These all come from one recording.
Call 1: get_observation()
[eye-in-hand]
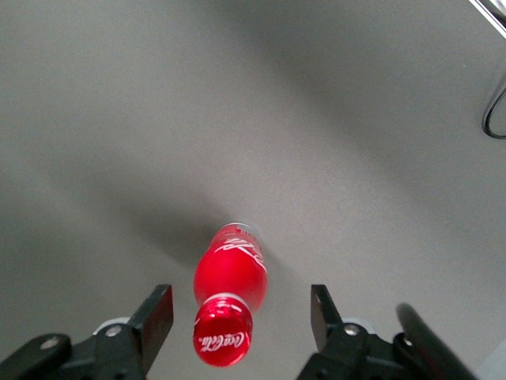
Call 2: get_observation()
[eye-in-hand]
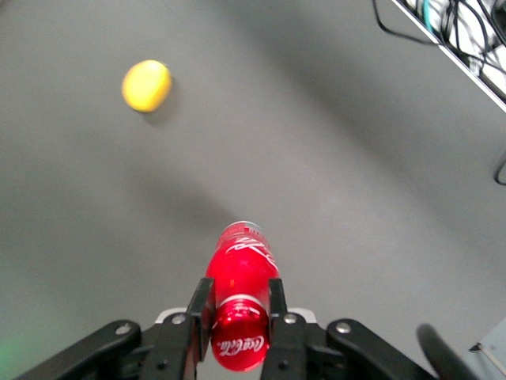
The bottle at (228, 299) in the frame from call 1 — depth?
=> It's roughly 14.4 cm from the lens.
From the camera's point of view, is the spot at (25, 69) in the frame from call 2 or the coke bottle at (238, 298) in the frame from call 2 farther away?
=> That would be the spot at (25, 69) in the frame from call 2.
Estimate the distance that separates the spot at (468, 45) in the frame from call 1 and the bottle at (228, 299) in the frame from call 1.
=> Estimated: 37.5 cm.
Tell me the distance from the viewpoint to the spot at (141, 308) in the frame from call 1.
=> The camera is 12.2 cm from the spot at (141, 308) in the frame from call 1.
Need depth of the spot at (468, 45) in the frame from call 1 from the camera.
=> 33.2 cm.
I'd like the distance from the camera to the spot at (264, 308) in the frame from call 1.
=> The camera is 32.5 cm from the spot at (264, 308) in the frame from call 1.
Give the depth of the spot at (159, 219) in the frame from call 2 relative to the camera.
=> I'd estimate 52.5 cm.
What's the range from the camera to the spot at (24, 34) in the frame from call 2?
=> Close to 51.5 cm.
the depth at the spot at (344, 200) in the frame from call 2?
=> 51.2 cm.
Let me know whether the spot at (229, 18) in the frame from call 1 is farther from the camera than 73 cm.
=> No.
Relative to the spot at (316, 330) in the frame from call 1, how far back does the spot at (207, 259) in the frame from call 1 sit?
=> by 7.0 cm
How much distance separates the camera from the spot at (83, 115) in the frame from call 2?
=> Depth: 51.9 cm.
